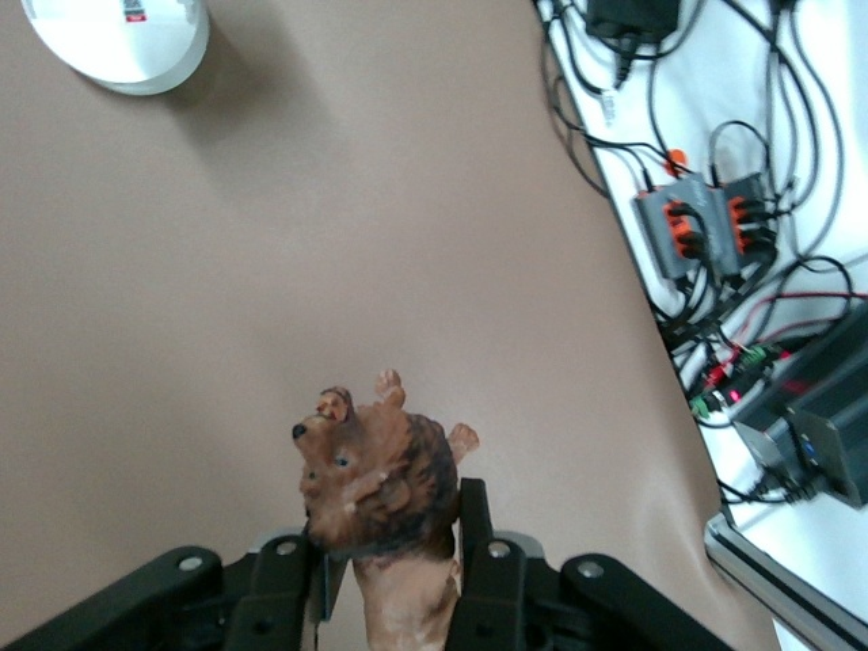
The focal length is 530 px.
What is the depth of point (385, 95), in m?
0.467
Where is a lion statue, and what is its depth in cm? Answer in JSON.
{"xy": [383, 491], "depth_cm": 11.0}
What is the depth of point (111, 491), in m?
0.476
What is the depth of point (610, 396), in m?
0.578
